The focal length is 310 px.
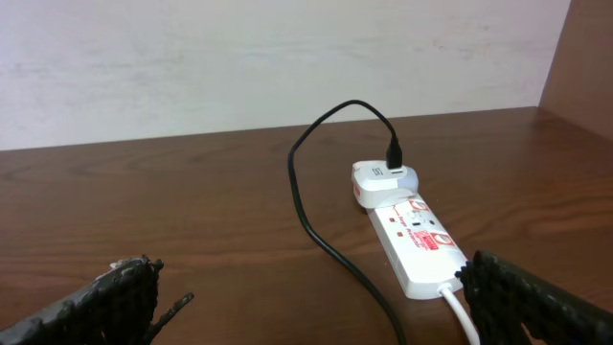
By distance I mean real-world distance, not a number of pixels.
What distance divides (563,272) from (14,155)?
2.762 feet

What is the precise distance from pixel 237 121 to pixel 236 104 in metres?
0.033

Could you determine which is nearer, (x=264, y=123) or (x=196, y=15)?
(x=196, y=15)

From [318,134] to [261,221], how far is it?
10.12 inches

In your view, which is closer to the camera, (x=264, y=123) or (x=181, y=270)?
(x=181, y=270)

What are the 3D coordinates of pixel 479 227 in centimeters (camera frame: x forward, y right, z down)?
(35.3, 20.1, 6.5)

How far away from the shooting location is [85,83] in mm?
543

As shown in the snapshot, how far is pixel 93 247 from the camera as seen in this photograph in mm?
355

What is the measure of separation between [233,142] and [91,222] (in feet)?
0.851

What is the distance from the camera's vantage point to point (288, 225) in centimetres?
37.2

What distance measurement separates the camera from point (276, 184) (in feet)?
1.478

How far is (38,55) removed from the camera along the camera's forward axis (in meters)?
0.512

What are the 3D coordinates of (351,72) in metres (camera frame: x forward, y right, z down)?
(0.585, 0.089, -0.186)

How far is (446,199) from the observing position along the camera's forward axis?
0.401 meters

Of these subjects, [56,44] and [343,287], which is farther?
[56,44]

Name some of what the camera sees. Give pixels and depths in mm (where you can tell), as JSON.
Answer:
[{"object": "black cable", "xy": [301, 208]}, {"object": "adapter", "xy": [384, 180], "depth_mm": 343}, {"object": "socket", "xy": [417, 239], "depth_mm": 307}]

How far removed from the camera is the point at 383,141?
55.0 centimetres

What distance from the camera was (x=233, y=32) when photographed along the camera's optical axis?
1.730 feet
